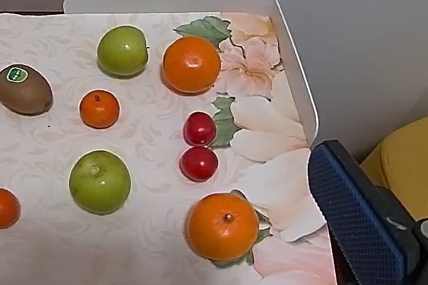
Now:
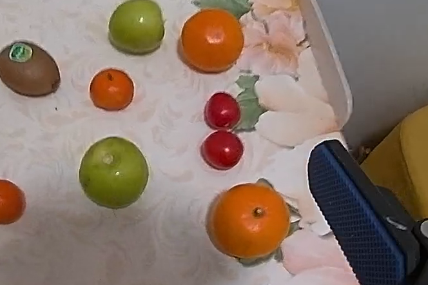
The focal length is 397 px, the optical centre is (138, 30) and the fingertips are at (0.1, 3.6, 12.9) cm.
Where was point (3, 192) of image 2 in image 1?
[0, 199]
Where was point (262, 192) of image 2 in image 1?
[233, 200]
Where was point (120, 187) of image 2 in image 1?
[105, 195]
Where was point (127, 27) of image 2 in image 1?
[114, 53]
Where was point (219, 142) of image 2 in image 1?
[195, 156]
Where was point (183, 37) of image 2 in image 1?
[164, 62]
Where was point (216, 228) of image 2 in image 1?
[192, 233]
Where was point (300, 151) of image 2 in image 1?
[271, 166]
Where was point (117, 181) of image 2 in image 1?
[102, 190]
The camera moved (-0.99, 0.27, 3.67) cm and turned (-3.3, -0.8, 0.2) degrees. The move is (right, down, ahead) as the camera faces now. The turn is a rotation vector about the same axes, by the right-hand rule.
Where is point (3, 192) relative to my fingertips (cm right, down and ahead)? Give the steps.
Same point in image 1: (0, 199)
Lens distortion: too large to triangulate
Estimated depth ≈ 26.9 cm
Right of the camera ≈ -10.2 cm
Down from the camera ≈ 12.2 cm
Offset = (right, down, depth) − fingertips = (-10.2, 12.2, 26.9) − (0.1, 3.6, 12.9) = (-10.3, 8.6, 14.0) cm
Between the fingers? no
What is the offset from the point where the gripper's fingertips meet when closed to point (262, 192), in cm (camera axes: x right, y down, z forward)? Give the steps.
Same point in image 1: (233, 200)
Lens distortion: too large to triangulate
Estimated depth ≈ 25.6 cm
Right of the camera ≈ 8.8 cm
Down from the camera ≈ 11.5 cm
Offset = (right, down, depth) − fingertips = (8.8, 11.5, 25.6) − (0.1, 3.6, 12.9) = (8.7, 7.9, 12.7) cm
Between the fingers? no
